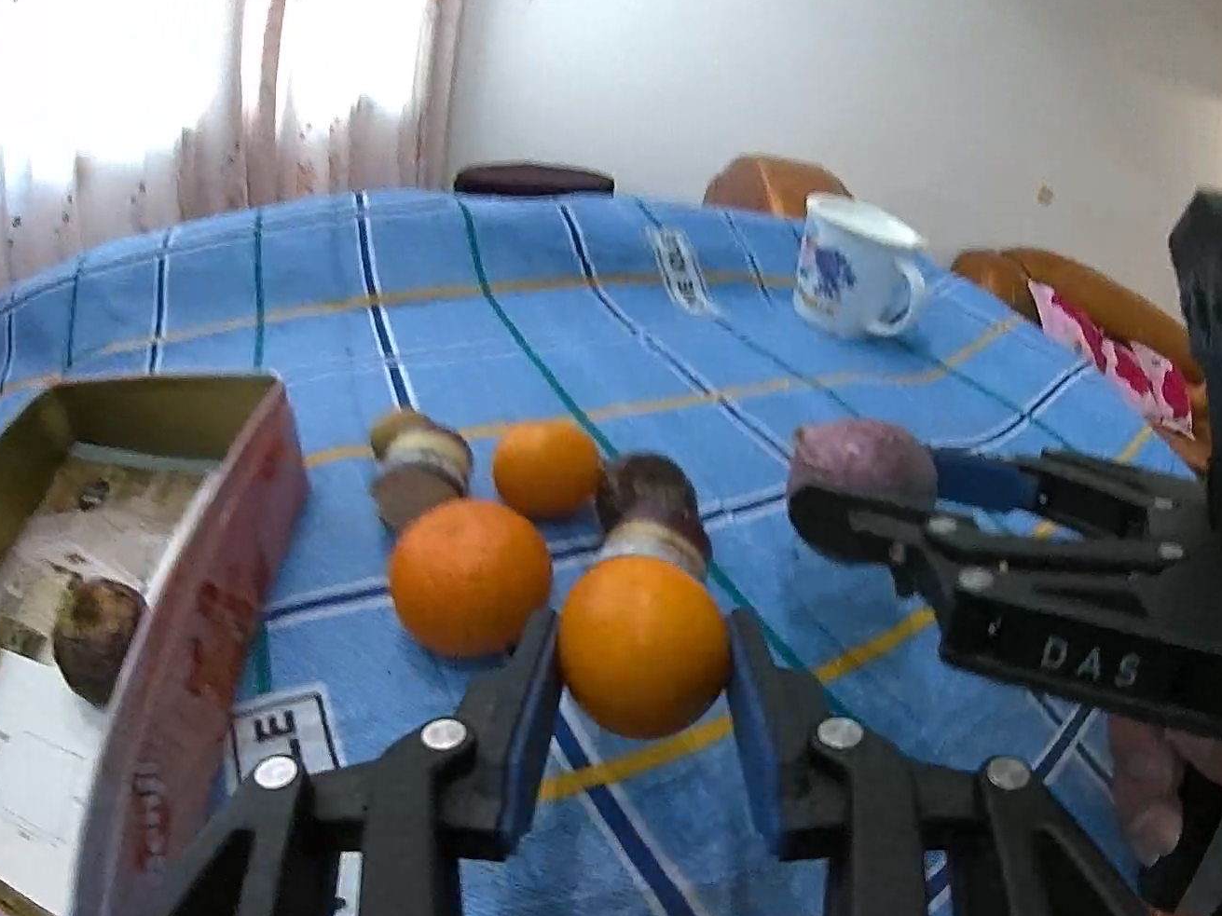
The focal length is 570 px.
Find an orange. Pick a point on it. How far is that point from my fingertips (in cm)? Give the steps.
Where the fingertips would meet: pixel (641, 631), depth ≈ 13.1 cm
Orange: pixel (643, 645), depth ≈ 9.9 cm
Ahead = object depth - fingertip depth = 9.9 - 13.1 = -3.2 cm
Right of the fingertips ≈ 0.0 cm
Down from the fingertips ≈ -0.6 cm
Straight-line distance = √(ahead² + right² + down²) = √((-3.2)² + 0.0² + (-0.6)²) = 3.3 cm
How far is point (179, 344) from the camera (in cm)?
26.0
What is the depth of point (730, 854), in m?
0.119
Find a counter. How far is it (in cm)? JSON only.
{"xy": [877, 381], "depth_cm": 36.1}
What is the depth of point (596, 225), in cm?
40.1
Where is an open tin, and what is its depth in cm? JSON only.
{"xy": [194, 554], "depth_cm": 11.3}
